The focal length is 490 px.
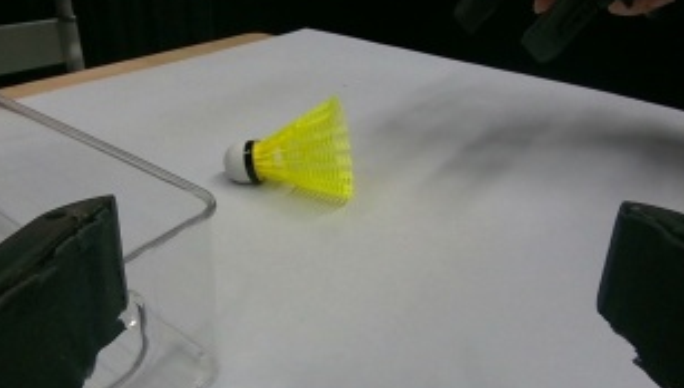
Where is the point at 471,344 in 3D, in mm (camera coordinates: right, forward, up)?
(57, 218, -67)

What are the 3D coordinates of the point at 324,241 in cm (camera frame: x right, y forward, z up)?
(-1.0, 27.0, -2.7)

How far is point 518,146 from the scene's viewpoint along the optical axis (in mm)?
414

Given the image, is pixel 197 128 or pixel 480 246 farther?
pixel 197 128

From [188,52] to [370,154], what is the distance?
0.35m

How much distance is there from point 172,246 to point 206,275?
23 mm

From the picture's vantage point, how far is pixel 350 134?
400 mm

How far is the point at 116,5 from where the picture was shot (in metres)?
1.64

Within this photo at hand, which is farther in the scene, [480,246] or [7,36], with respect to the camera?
[7,36]

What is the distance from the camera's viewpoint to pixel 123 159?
0.540 feet

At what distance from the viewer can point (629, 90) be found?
2.113 ft

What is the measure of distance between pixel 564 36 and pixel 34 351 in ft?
1.03

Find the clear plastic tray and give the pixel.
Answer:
[177,199]

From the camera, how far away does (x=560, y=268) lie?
0.894ft

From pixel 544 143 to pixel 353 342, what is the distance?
11.45 inches

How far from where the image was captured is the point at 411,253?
0.888 feet

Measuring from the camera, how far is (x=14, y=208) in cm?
24.6

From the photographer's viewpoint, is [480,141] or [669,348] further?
[480,141]

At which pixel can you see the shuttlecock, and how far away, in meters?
(295, 154), 0.299 meters
